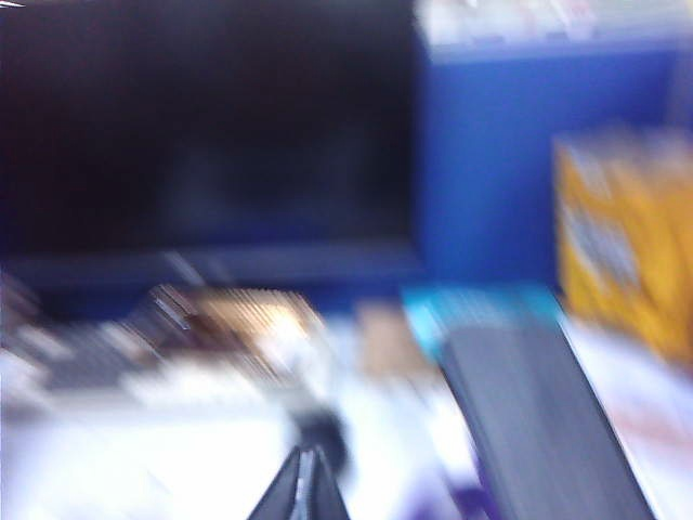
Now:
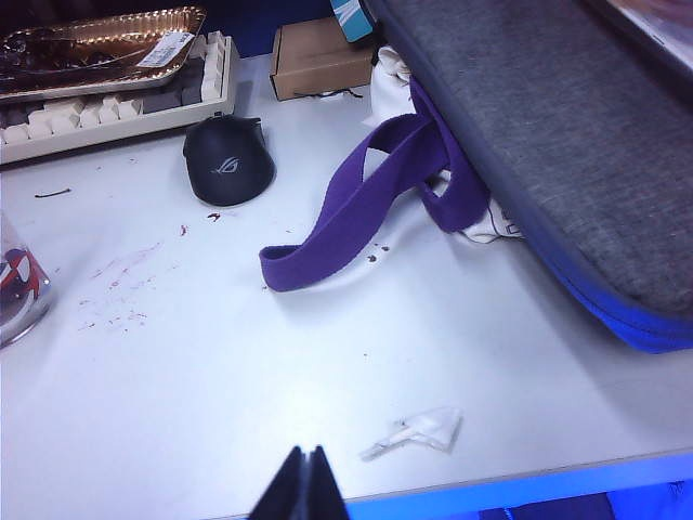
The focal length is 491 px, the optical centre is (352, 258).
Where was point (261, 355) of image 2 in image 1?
out of view
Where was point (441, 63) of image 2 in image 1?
[493, 448]
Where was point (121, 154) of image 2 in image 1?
[239, 425]
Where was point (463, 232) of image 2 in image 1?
out of view
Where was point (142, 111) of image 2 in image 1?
[262, 397]
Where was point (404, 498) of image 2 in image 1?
out of view
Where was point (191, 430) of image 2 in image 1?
out of view
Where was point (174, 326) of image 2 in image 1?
out of view
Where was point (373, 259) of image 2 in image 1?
out of view
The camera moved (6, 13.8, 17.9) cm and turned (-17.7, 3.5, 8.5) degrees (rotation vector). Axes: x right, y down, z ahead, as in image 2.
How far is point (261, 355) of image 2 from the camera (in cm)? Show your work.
Same point in image 1: out of view, so can't triangulate
Estimated depth ≈ 26.5 cm
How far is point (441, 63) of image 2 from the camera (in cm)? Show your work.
Same point in image 1: (493, 448)
Lens distortion: small
Without the rotation = (493, 448) rotated by (17.7, -3.5, -8.5) degrees = (467, 268)
Disparity in y = 268 - 63 = 205 px
Pixels from centre = 268 - 258 = 10 px
Depth = (focal length × move down - pixels from centre × move ahead) / disparity = (491 × 13.8 - 10 × 17.9) / 205 = (6775.8 - 179) / 205 = 6596.8 / 205 = 32.2 cm
